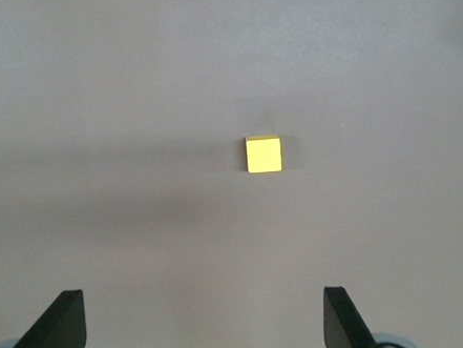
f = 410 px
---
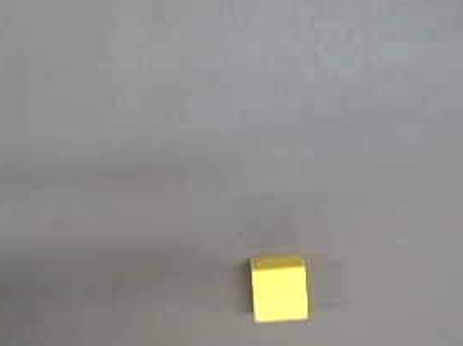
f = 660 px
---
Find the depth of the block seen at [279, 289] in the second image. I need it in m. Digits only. 0.601
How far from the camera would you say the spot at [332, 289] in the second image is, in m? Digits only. 0.649
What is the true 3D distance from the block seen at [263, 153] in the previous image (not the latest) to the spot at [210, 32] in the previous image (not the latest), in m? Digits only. 0.202
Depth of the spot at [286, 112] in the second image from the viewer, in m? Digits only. 0.626
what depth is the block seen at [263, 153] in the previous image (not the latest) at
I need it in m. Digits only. 0.602
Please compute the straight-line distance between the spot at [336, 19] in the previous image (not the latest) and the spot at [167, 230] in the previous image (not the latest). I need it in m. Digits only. 0.428
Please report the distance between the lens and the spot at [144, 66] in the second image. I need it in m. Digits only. 0.623
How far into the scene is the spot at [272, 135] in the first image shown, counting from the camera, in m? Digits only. 0.623
